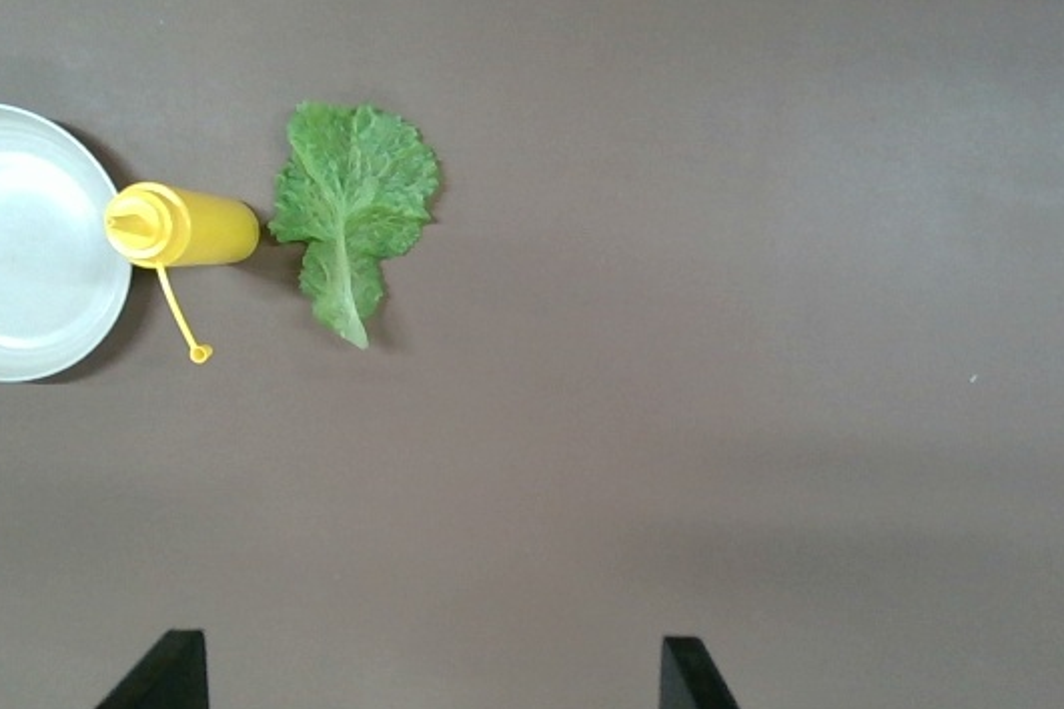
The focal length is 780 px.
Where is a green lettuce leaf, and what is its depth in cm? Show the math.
Position in the image: (359, 177)
Endpoints: (323, 322), (374, 108)
Span in pixels = sqrt((374 - 323)^2 + (322 - 108)^2) = 220 px
Actual span ≈ 15.7 cm
Depth = focal length * actual span / span in pixels = 780 * 15.7 / 220 = 55.7 cm
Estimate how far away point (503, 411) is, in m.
0.591
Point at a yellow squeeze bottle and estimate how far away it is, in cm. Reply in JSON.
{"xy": [159, 227], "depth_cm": 42.5}
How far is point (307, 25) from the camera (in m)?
0.549
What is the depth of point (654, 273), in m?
0.571
